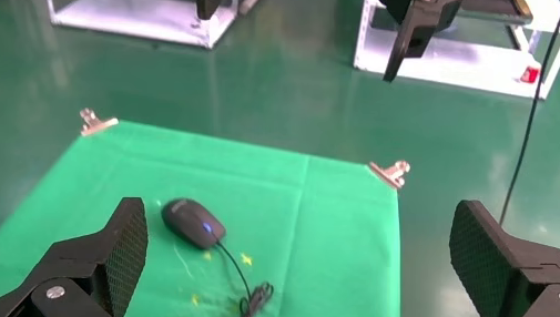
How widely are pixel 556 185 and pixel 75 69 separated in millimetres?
2141

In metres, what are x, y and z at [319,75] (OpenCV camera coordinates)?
(0.195, -0.404, 2.404)

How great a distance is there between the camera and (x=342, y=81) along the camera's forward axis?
2.38 metres

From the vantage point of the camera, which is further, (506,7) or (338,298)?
(506,7)

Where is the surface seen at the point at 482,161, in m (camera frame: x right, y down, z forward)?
(0.824, 0.013, 1.970)

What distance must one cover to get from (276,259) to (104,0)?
103.37 inches

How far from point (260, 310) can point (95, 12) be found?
8.377ft

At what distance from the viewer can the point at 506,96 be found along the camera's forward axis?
238.1 centimetres

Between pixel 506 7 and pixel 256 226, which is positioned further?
pixel 506 7

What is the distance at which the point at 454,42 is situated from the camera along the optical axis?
2.74 m

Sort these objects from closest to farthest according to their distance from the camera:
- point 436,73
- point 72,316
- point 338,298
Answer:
point 72,316, point 338,298, point 436,73

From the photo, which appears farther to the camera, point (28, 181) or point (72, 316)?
point (28, 181)

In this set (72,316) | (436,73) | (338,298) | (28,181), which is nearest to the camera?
(72,316)

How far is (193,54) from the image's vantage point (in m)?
2.48

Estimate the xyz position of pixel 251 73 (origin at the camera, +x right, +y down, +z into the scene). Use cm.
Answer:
(-14.2, -41.2, 238.3)

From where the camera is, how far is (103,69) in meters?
2.31

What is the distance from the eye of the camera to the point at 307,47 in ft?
8.62

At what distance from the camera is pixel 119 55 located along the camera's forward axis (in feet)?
7.91

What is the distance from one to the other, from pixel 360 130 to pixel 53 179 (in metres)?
1.50

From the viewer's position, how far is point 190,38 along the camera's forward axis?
258.4cm

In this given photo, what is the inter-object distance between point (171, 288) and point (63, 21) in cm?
242.3

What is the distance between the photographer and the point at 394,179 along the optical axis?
0.82 meters

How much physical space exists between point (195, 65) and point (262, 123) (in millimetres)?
561
